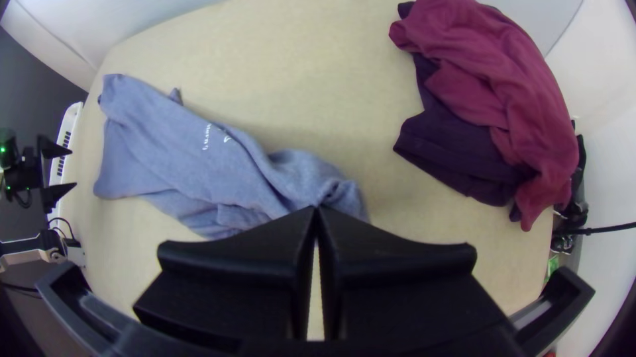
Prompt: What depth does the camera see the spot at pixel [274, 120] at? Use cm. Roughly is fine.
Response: 28

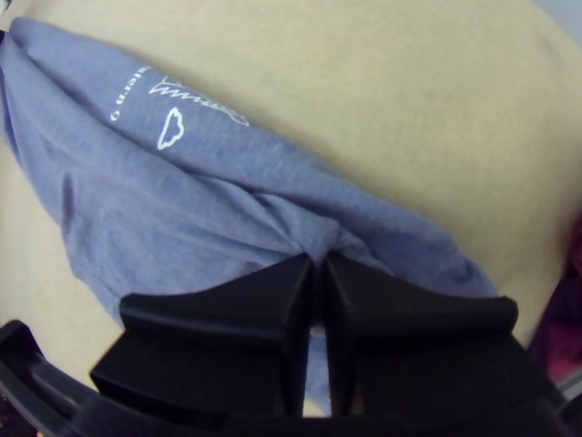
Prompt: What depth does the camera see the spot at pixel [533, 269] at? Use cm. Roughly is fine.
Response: 13

